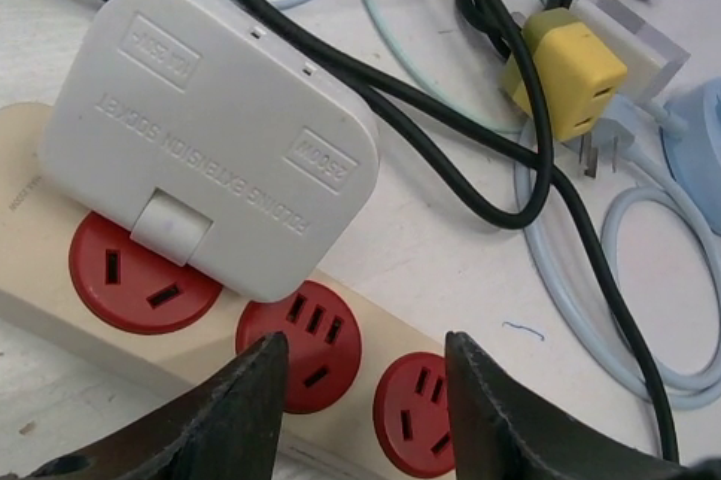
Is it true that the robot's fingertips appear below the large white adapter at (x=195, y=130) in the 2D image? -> Yes.
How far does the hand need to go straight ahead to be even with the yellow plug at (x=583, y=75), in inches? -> Around 5.2 in to go.
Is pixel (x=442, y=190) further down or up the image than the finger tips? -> In the image, pixel (x=442, y=190) appears further up.
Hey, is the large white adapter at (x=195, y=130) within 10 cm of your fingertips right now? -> Yes
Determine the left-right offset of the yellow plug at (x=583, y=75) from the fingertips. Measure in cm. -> Close to 8.6 cm to the right.
